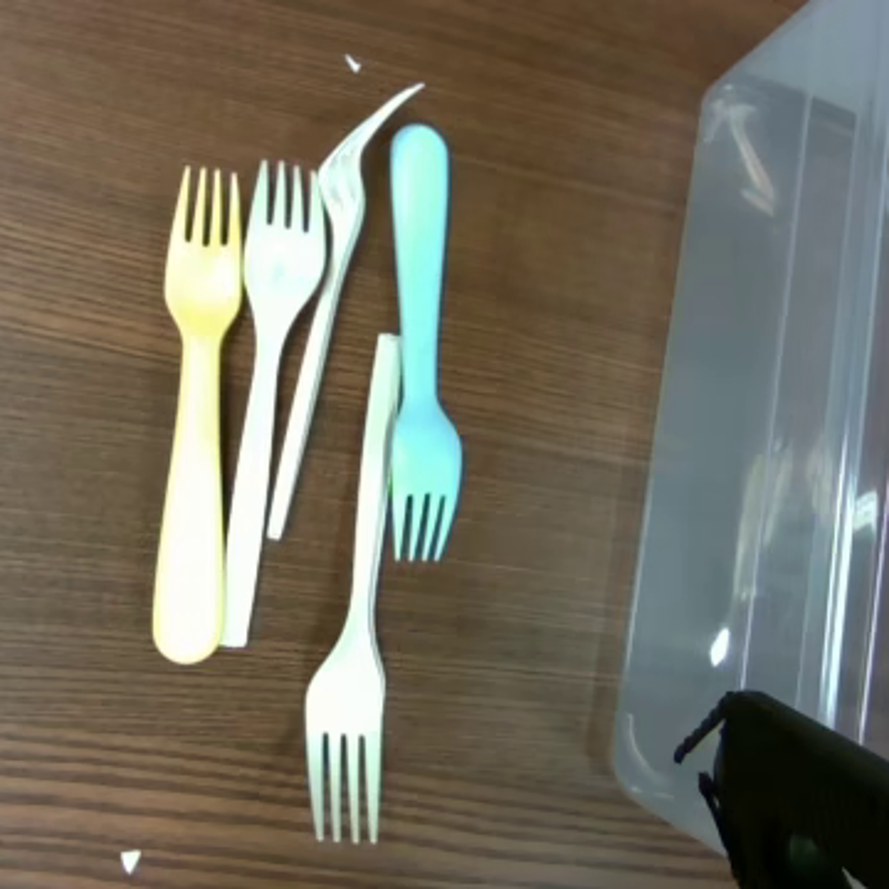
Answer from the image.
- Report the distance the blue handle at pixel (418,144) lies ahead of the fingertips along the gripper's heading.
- 240 millimetres from the fingertips.
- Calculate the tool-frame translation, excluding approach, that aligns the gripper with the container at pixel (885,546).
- Aligning the claw with the container at pixel (885,546) in the gripper's own frame takes 229 millimetres to the right and 113 millimetres down.
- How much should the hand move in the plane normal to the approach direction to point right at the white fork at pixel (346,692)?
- It's 3 millimetres to the right and 116 millimetres down.
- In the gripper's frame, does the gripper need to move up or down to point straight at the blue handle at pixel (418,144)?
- Move up.
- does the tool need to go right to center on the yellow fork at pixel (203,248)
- no
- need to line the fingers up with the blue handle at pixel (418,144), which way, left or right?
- The answer is right.
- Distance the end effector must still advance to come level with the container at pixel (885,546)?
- 211 millimetres in the pointing direction.
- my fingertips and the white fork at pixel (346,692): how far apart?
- approx 174 millimetres
